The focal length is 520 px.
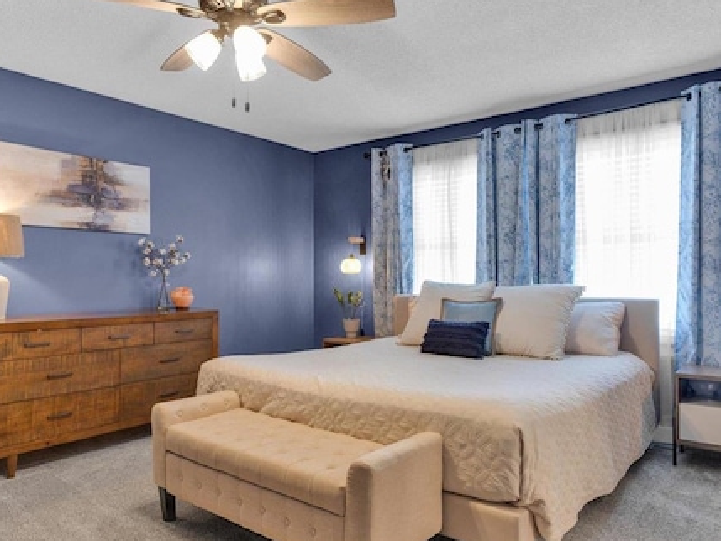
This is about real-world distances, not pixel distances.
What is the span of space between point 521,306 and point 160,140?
3332mm

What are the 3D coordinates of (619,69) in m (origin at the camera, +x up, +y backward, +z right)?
(1.39, -3.59, 1.79)

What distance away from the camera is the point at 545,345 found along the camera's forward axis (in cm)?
322

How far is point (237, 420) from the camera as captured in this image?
250 cm

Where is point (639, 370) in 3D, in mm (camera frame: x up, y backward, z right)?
(-605, -3122, 1686)

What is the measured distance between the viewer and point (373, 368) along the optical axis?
2751 mm

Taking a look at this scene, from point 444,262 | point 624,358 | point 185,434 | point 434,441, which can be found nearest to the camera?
point 434,441

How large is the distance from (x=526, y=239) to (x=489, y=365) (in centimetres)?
173

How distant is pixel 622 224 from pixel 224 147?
3.62m

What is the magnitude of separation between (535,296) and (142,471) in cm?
276

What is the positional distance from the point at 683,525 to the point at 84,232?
14.0 ft

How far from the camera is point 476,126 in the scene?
4764mm

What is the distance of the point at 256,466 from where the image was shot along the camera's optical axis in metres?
2.01

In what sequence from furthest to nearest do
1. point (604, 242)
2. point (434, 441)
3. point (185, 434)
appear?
point (604, 242) → point (185, 434) → point (434, 441)

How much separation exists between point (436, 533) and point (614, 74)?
332 cm

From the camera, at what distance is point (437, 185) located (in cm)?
497

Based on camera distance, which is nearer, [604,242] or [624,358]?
[624,358]

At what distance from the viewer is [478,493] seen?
1903mm

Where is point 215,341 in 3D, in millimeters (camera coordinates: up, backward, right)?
(-584, -4203, -1181)

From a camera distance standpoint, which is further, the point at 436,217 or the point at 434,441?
the point at 436,217

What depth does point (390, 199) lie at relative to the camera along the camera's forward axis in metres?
5.18

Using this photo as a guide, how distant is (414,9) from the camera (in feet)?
9.09

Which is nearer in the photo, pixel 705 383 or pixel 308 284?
pixel 705 383
